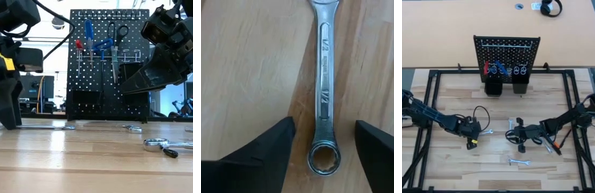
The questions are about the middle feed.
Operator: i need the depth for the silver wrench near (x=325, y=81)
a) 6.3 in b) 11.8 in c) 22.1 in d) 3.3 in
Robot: d) 3.3 in
